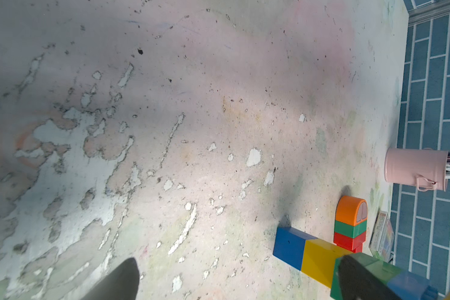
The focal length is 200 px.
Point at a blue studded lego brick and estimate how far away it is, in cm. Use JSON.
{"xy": [290, 238], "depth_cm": 23.6}
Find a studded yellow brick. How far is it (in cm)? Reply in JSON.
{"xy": [322, 253], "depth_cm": 20.8}
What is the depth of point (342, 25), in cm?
34.0
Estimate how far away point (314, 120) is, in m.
0.294
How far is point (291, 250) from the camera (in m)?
0.232
